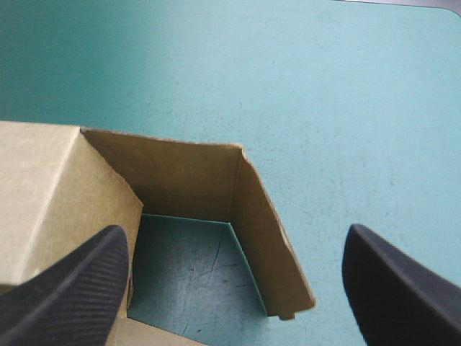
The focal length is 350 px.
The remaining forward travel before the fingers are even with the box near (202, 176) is 6.4 in.
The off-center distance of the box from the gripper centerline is 0.9 in left.
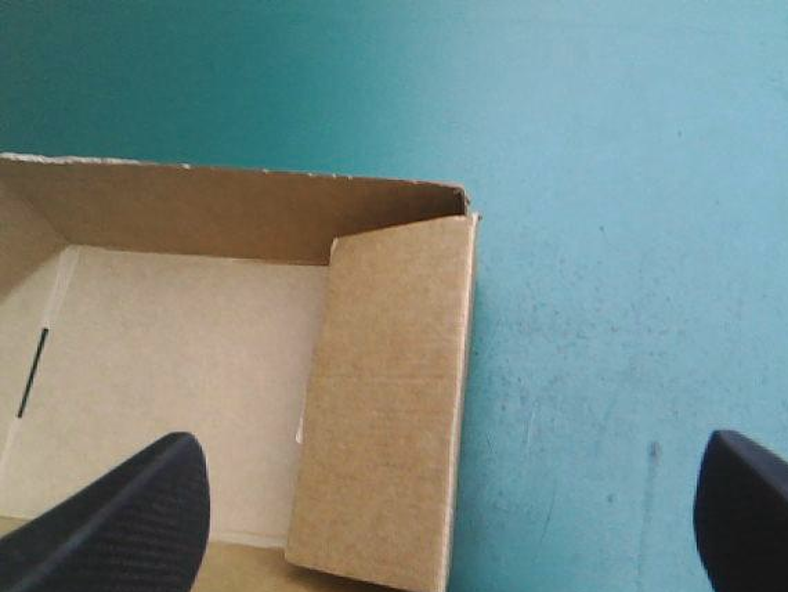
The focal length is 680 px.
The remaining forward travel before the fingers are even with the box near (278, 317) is 12.1 in.
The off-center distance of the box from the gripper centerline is 4.2 in left.
